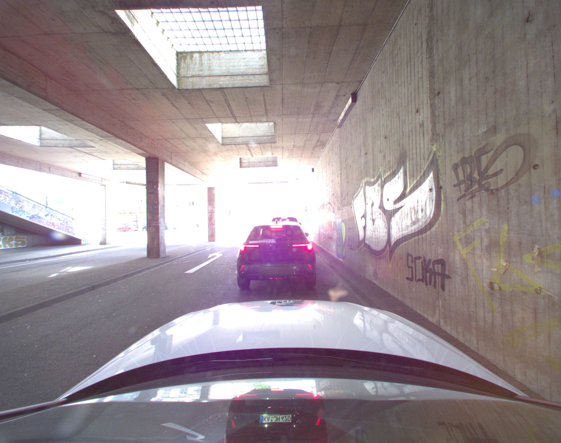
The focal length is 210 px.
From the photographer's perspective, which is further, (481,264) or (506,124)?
(481,264)

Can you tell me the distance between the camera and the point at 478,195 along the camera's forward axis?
220cm

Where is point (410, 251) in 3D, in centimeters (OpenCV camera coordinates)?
(204, 50, 338)

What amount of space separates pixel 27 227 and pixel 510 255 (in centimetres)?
2161

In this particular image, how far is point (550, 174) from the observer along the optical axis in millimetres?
1611

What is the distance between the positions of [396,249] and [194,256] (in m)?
8.30

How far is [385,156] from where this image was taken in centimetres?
416

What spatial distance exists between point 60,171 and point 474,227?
18759 mm

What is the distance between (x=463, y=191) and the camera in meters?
2.38

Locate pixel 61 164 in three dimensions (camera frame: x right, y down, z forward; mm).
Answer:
(-12237, -3035, 11500)

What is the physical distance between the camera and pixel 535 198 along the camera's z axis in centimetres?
170

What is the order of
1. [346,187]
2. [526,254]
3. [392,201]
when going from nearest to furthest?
[526,254] < [392,201] < [346,187]

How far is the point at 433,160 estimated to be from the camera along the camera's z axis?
111 inches

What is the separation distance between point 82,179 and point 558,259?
19872mm

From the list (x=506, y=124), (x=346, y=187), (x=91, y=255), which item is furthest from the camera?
(x=91, y=255)

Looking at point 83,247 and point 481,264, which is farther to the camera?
point 83,247

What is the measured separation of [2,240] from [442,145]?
21.5 m

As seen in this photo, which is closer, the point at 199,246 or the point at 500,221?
the point at 500,221

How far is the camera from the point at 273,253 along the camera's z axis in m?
4.40

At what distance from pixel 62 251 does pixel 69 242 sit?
456 centimetres

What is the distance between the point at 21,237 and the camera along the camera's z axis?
13472 millimetres

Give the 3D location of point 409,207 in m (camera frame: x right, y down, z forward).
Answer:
(2.03, -0.20, 3.41)

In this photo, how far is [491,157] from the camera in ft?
6.72
